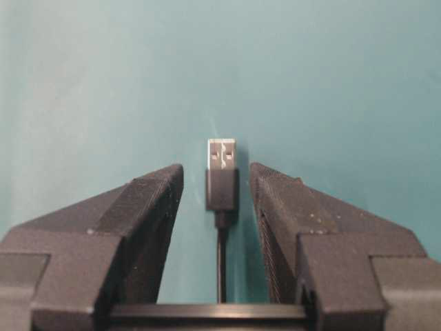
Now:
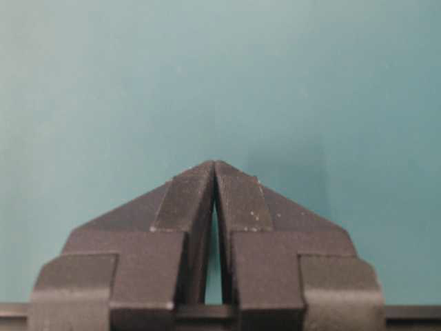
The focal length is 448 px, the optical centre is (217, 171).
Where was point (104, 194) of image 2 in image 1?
[100, 118]
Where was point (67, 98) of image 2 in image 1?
[64, 45]
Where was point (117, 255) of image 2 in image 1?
on the gripper
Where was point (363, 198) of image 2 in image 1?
[344, 90]
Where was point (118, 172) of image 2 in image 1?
[111, 98]
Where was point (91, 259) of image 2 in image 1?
on the gripper
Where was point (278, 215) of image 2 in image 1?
on the gripper
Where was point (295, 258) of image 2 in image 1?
on the gripper
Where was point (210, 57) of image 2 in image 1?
out of view
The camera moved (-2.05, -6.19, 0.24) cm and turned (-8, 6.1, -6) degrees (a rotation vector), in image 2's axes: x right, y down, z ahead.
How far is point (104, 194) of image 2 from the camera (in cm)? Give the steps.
In image 1: (100, 118)
Lens distortion: small
Corrected for the turn = (100, 118) rotated by (8, -6.1, 6) degrees = (53, 35)
Shift in y = 35 - 194 = -159 px
Pixels from centre = 35 - 171 = -136 px
Depth = (focal length * move down - pixels from centre * move ahead) / shift = (448 * (-6.19) - (-136) * 0.24) / (-159) = (-2773.12 - (-32.64)) / (-159) = -2740.48 / (-159) = 17.2 cm
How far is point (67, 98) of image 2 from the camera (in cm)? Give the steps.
In image 1: (64, 45)
Lens distortion: small
Corrected for the turn = (64, 45) rotated by (8, -6.1, 6) degrees = (17, -53)
Shift in y = -53 - 98 = -151 px
Pixels from centre = -53 - 171 = -224 px
Depth = (focal length * move down - pixels from centre * move ahead) / shift = (448 * (-6.19) - (-224) * 0.24) / (-151) = (-2773.12 - (-53.76)) / (-151) = -2719.36 / (-151) = 18.0 cm
